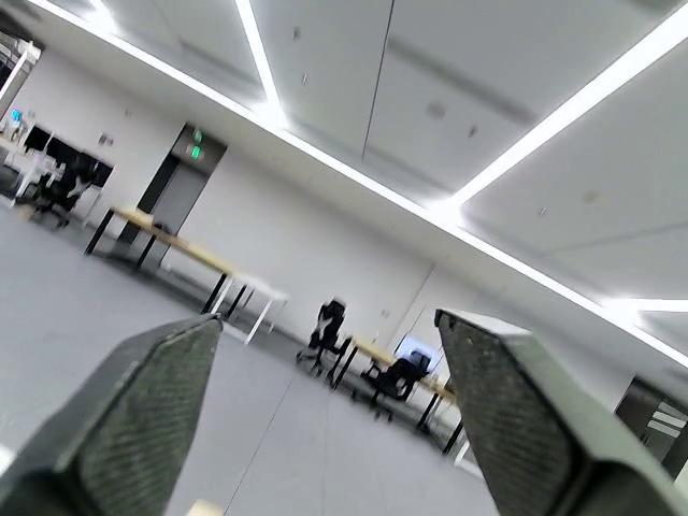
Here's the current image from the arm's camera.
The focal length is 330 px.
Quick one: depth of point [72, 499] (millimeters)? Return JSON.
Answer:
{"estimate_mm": 48}
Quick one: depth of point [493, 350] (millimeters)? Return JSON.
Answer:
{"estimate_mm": 71}
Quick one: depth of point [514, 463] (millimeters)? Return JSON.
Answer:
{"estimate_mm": 65}
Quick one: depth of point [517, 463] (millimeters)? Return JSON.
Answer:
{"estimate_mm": 64}
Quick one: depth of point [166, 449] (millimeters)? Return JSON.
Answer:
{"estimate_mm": 71}
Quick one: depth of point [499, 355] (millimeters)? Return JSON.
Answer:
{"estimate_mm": 69}
